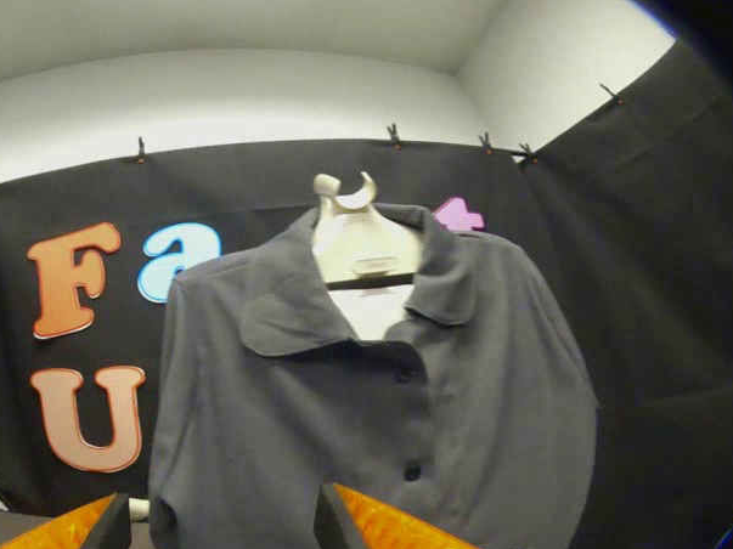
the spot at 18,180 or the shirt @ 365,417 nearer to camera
shirt @ 365,417
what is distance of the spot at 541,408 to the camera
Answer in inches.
14.4
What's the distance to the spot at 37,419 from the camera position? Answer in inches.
26.6
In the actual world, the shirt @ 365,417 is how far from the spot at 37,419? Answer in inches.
36.4
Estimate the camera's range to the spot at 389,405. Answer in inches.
12.7
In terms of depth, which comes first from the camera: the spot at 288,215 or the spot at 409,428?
spot at 409,428
